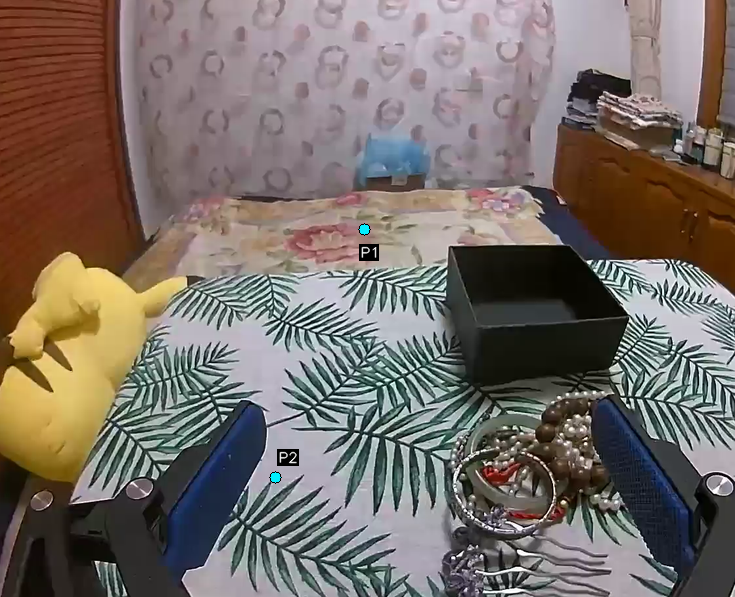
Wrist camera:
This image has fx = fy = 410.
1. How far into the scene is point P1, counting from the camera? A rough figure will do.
1.3 metres
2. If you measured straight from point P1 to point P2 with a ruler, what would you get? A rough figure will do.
1.1 metres
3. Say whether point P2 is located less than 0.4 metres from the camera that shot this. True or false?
true
